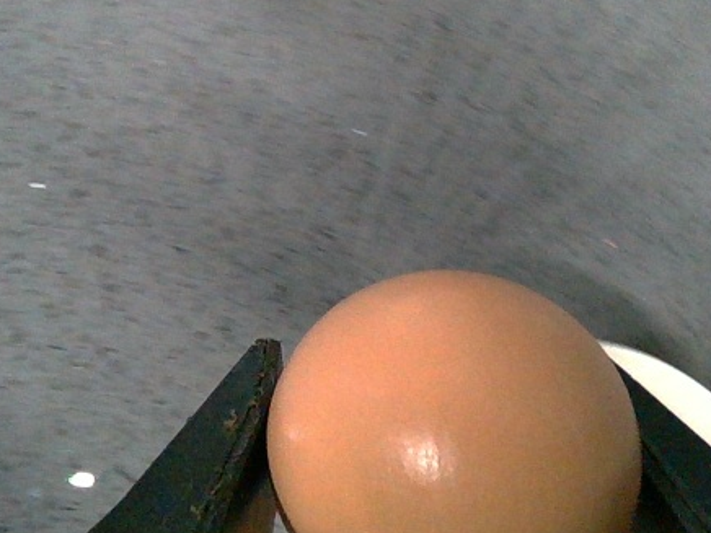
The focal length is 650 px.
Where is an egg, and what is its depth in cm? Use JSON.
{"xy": [454, 439], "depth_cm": 6.6}
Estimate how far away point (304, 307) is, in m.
0.22
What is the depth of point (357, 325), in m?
0.08
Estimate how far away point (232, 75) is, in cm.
24.6
